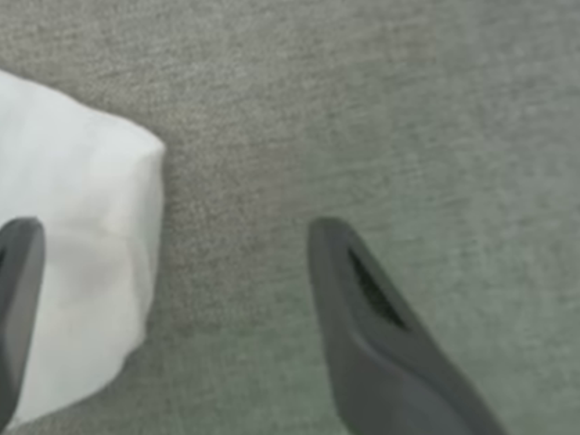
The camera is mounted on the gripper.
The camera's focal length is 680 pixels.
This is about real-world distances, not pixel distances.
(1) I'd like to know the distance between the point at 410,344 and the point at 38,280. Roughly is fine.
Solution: 5 centimeters
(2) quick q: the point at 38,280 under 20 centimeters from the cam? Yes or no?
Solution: yes
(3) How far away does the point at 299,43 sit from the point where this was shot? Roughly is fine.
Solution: 13 centimeters
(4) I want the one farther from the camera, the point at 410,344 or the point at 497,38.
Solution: the point at 497,38
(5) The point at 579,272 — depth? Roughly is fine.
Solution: 13 centimeters
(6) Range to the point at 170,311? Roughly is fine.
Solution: 12 centimeters
